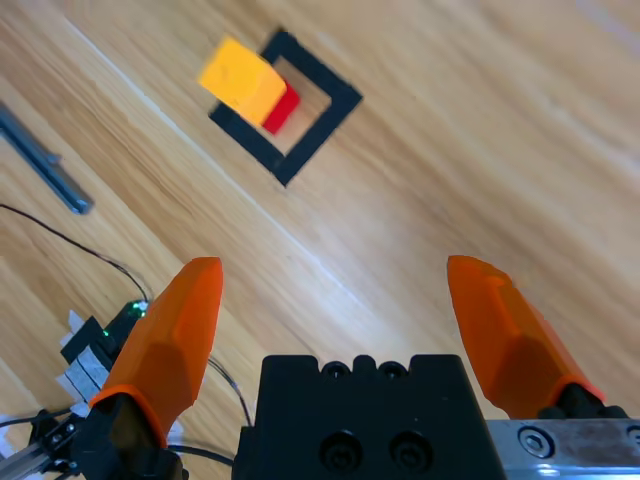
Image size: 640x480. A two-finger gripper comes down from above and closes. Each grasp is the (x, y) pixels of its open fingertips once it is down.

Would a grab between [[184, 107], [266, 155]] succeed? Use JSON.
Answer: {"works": false, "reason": "slips"}

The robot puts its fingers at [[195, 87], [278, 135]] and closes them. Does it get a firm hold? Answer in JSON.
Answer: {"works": true}

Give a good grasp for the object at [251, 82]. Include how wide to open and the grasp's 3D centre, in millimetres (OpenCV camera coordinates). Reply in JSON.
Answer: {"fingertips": [[212, 54], [293, 117]], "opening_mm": 86, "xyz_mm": [-52, -125, 300]}

